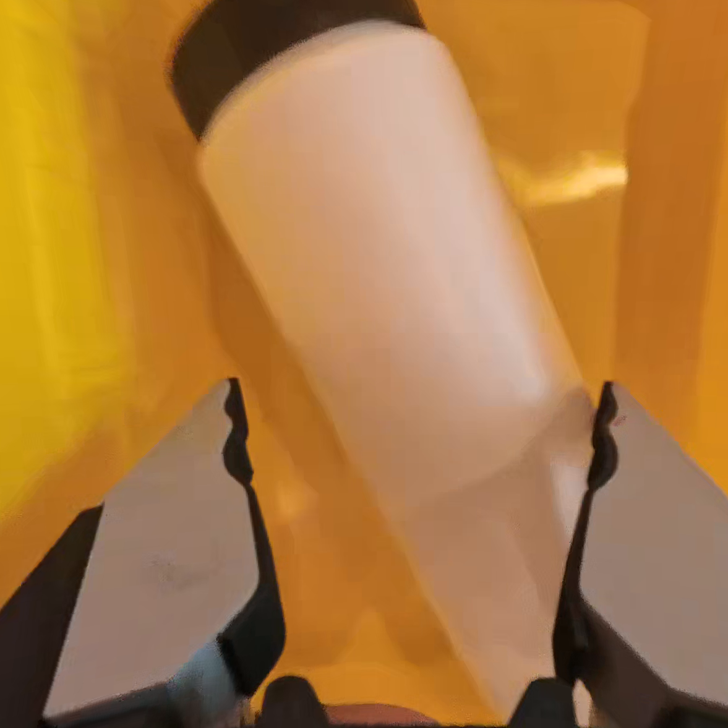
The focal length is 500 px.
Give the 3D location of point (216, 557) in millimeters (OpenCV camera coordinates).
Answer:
(-22, 30, 77)

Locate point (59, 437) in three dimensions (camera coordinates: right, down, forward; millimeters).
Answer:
(-64, 17, 114)

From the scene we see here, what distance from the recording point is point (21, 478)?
0.10 meters

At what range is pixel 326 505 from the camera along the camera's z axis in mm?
192

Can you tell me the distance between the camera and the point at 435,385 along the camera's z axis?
4.51 inches

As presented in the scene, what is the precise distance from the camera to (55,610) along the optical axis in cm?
7.1

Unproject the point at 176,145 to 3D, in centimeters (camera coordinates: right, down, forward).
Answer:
(-5.4, -6.4, 16.7)

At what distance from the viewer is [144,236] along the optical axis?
148 mm

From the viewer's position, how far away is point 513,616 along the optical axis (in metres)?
0.12

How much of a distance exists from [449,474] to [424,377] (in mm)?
26

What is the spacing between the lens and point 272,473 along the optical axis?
191 millimetres

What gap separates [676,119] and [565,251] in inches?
2.34

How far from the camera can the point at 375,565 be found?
19.4 centimetres

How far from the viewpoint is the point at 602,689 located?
0.201ft

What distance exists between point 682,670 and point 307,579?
0.530ft

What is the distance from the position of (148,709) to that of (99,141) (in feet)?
0.40
